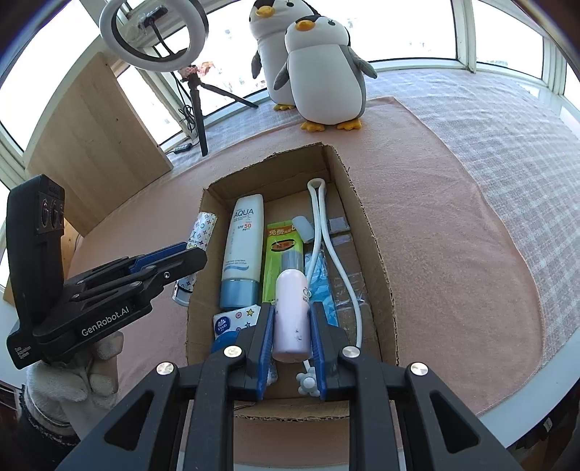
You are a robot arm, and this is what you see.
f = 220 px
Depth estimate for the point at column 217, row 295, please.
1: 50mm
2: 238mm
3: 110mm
2

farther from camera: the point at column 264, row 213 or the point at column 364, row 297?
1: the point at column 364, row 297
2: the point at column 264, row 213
2

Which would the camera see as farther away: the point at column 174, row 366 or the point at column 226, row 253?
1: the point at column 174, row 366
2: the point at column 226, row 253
2

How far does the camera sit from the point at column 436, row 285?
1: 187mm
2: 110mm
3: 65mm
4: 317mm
1

